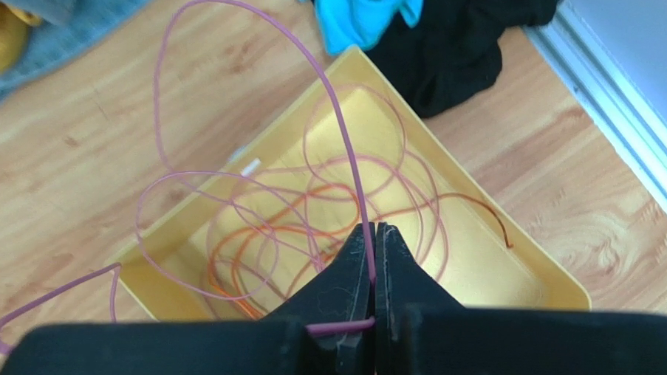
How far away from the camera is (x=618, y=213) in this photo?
307 millimetres

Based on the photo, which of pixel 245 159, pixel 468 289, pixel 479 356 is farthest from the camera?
pixel 468 289

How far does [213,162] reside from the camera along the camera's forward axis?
1.098ft

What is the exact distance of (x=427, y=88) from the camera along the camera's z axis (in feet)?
0.998

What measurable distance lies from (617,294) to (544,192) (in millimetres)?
83

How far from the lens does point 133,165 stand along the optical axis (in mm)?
338

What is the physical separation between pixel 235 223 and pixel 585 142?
9.63 inches

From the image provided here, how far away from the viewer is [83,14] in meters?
0.342

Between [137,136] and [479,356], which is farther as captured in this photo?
[137,136]

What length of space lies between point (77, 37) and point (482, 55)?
0.279 metres

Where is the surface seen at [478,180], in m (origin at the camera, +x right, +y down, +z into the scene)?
(0.099, -0.005, 0.318)

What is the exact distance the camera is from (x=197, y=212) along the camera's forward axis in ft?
0.957

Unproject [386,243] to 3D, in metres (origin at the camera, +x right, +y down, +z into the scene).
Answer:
(0.014, 0.014, 0.122)

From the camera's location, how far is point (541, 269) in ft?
0.934

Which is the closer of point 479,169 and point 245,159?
point 245,159

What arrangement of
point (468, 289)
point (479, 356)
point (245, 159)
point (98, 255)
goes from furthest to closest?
point (98, 255)
point (468, 289)
point (245, 159)
point (479, 356)

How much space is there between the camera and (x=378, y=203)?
12.52 inches

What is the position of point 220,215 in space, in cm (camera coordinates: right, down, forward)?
(-7.4, 1.8, 32.3)

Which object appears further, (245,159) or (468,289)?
(468,289)

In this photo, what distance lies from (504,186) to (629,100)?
4.79 inches

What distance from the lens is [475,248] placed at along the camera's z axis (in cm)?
31.0

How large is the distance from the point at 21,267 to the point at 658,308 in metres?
0.427

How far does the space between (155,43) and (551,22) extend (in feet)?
0.947
